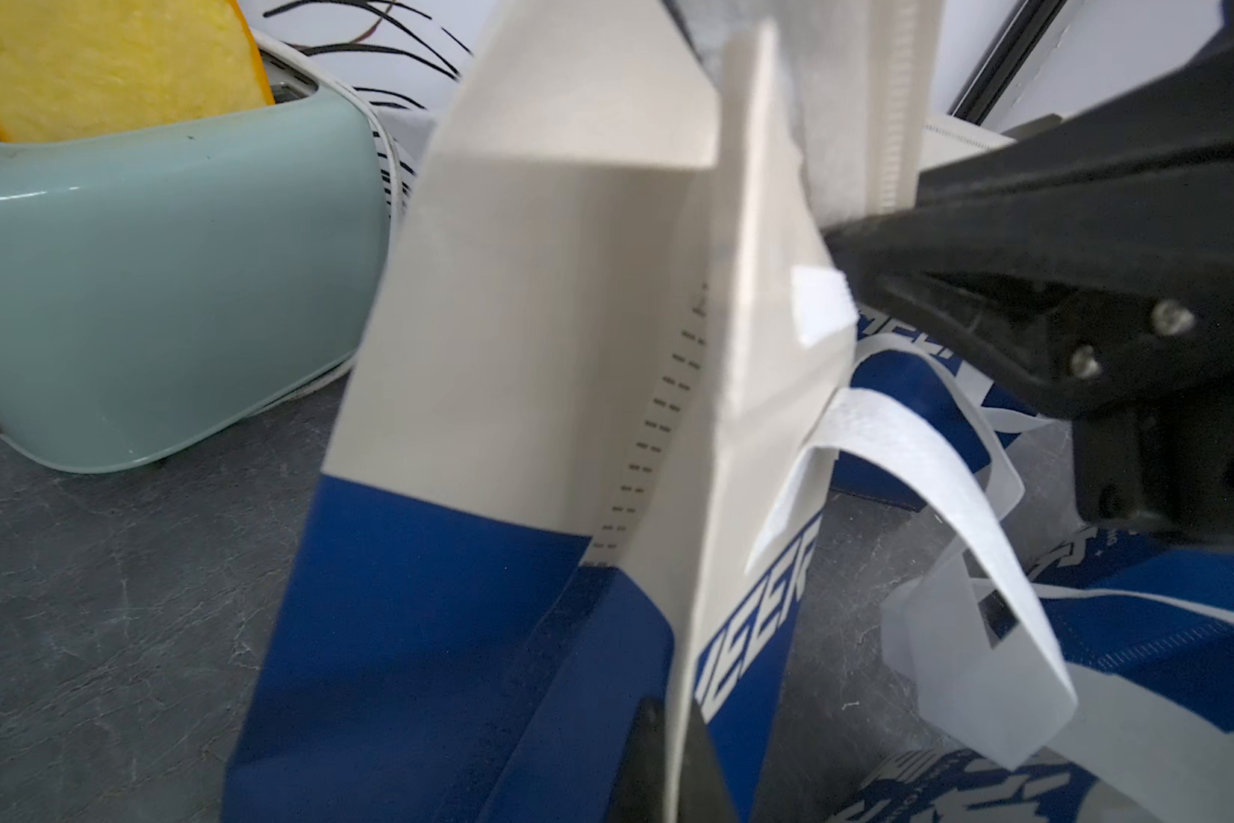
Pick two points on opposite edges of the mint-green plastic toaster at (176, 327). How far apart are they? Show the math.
Physical size ~ 15.5 cm
Edge pixels: (138, 132), (198, 439)
Size in pixels = sqrt((198 - 138)**2 + (439 - 132)**2) = 313 px
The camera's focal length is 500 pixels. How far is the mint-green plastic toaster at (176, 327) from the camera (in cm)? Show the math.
Depth = focal length * physical size / size in pixels = 500 * 15.5 / 313 = 24.8 cm
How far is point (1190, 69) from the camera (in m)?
0.082
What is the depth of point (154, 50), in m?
0.227
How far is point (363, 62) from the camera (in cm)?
36.8
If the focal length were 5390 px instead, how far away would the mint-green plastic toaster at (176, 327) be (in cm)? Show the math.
Depth = focal length * physical size / size in pixels = 5390 * 15.5 / 313 = 266.9 cm
